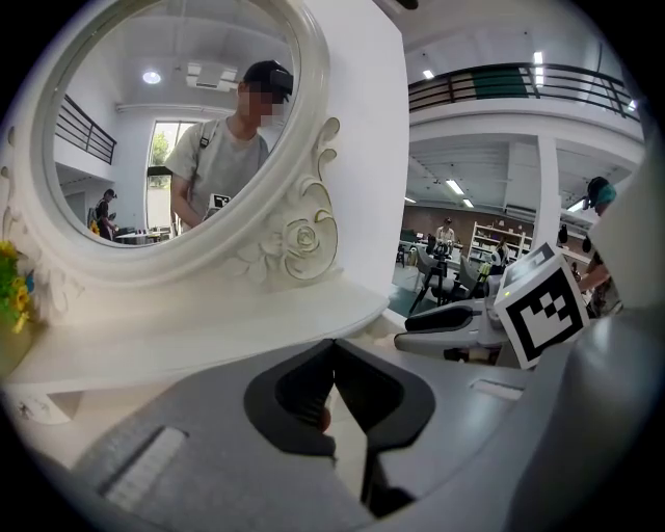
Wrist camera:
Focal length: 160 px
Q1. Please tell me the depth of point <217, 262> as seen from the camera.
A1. 19.1cm.

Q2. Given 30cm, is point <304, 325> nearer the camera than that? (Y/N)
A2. Y.

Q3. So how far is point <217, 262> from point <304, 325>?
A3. 14.9cm.

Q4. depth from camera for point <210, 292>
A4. 19.7cm.

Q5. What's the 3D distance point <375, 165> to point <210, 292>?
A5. 44.2cm.

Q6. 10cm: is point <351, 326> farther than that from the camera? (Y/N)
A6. Y.

